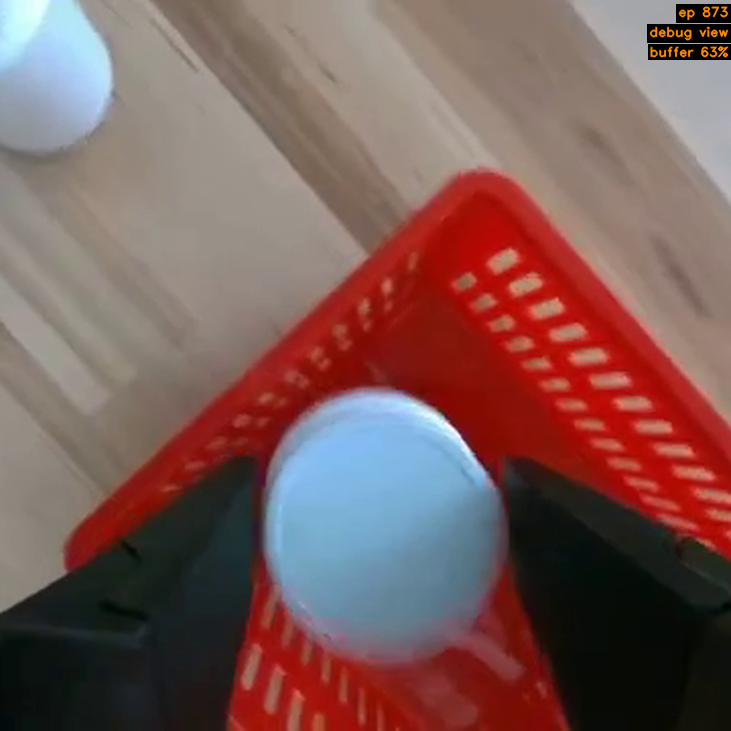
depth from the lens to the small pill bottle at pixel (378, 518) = 9.9 centimeters.
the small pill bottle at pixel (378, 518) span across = 3.6 centimeters.
